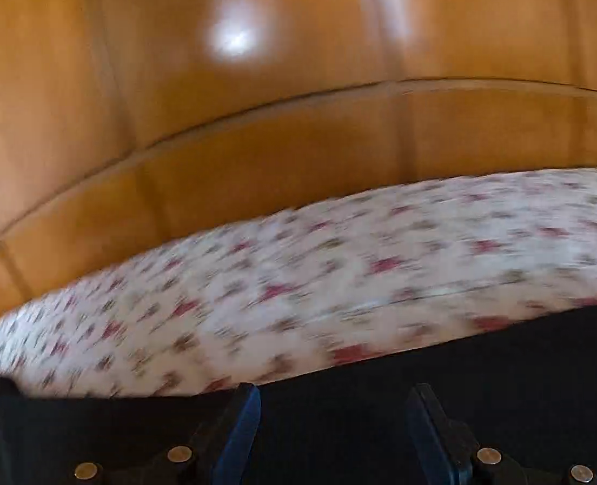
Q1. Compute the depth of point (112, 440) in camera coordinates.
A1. 17.8 centimeters

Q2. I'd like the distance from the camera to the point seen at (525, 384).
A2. 14.0 centimeters

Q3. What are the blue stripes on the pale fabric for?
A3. The pale fabric isn't striped in blue; it has a scattered pattern with reddish and darker marks.

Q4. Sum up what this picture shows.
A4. It shows a gripper's two dark fingers over something black, with patterned pale fabric and a glossy wooden surface beyond.

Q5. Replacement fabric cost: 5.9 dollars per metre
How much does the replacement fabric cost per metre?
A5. The replacement fabric costs 5.9 dollars per metre.

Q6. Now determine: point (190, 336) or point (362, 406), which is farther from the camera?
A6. point (190, 336)

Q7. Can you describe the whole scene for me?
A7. A shiny, orange-brown wooden surface with darker lines fills the top of the view, with a bright reflection on it. Below it lies pale fabric with a reddish and dark floral-looking pattern, somewhat blurred. Something black covers the bottom, where two dark gripper fingers with round metal fasteners stick up.

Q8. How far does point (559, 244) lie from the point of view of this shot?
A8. 25.7 centimeters

